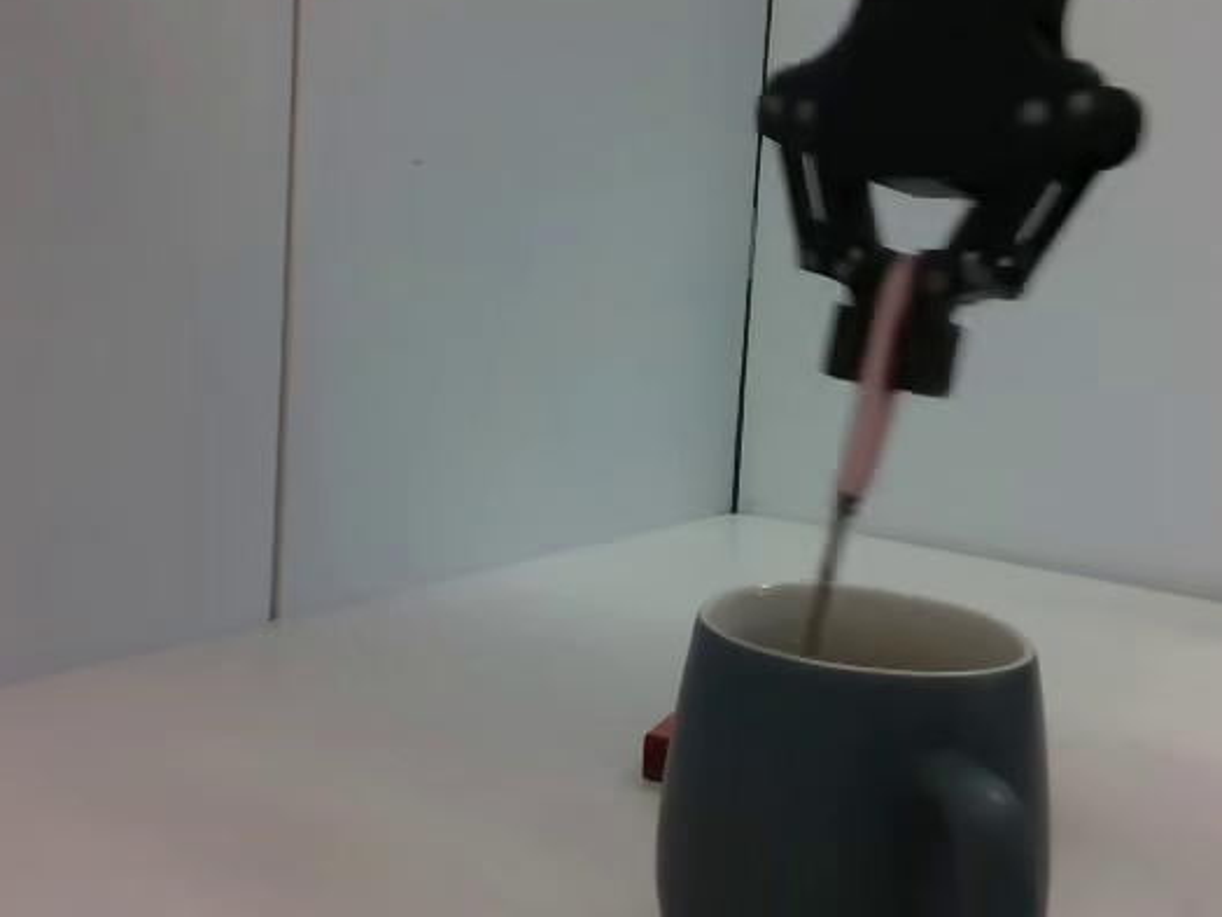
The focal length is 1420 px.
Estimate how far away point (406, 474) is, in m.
0.693
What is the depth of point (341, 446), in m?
0.656
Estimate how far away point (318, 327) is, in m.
0.637
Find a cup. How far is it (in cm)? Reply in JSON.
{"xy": [864, 778], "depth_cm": 29.0}
